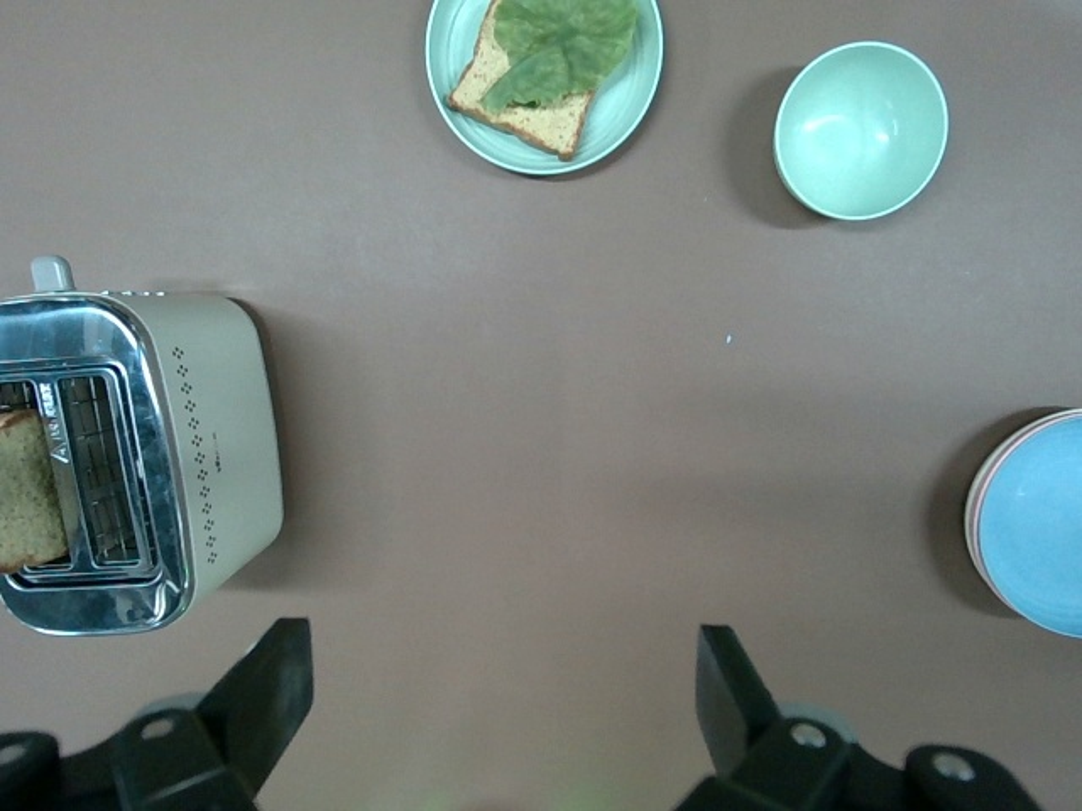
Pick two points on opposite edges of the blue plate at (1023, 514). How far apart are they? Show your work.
Real size ≈ 17.2 cm
Opposite edges: (1024, 428), (1024, 615)
Size in the image = 615 - 428 = 187 px
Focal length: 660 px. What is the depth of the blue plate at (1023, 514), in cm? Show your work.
Depth = focal length * real size / size in the image = 660 * 17.2 / 187 = 60.7 cm
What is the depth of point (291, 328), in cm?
61.1
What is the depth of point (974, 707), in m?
0.641
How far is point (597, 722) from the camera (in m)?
0.666
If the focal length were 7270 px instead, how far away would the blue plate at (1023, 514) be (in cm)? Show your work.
Depth = focal length * real size / size in the image = 7270 * 17.2 / 187 = 668.7 cm
